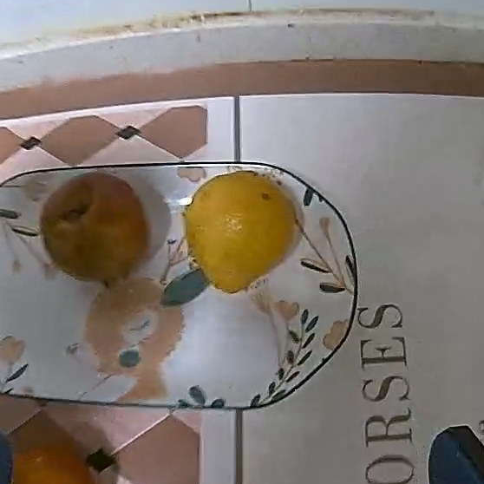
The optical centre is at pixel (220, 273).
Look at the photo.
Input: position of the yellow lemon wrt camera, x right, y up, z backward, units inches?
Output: (0.5, 1.0, -11.5)
